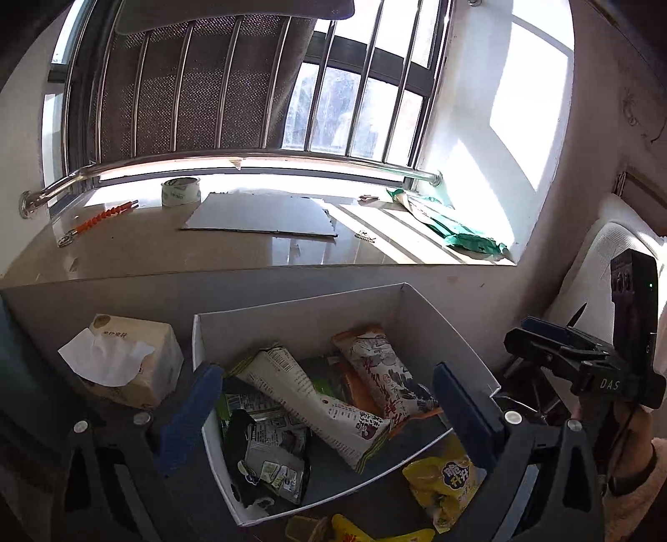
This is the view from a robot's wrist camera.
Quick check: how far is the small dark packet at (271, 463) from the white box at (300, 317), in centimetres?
16.8 cm
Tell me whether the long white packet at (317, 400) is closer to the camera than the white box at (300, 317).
Yes
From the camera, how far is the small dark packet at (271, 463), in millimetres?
191 mm
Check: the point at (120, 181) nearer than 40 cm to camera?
No
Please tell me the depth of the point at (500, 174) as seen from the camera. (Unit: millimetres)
563 mm
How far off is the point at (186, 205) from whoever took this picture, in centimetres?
46.5 cm
